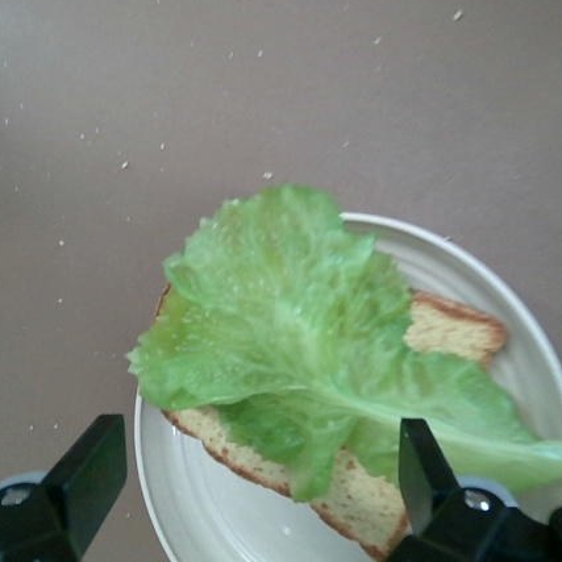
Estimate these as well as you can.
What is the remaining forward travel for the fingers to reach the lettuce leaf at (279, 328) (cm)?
3.7 cm from the fingertips.
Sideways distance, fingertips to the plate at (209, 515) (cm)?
Probably 3.3 cm left.
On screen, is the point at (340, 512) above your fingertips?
No.
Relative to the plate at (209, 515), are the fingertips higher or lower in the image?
In the image, the fingertips appear higher than the plate at (209, 515).
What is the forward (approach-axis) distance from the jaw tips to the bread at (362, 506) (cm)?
4.7 cm ahead.
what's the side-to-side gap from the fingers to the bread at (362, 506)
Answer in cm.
Looks like 3.8 cm right.
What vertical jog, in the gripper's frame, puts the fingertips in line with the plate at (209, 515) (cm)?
Shift 8.3 cm down.
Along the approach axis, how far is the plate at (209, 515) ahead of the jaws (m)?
Estimated 0.080 m.
